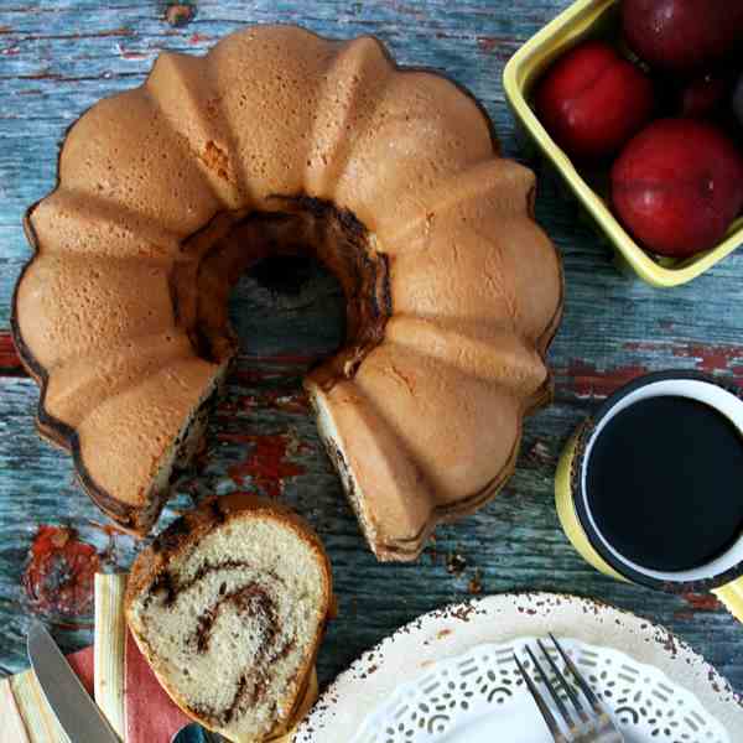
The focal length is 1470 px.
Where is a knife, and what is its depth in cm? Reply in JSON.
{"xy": [66, 691], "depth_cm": 72.4}
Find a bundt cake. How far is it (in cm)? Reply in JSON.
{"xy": [289, 197], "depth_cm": 68.0}
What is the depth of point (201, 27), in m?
0.766
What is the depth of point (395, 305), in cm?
67.3
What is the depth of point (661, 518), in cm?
70.3
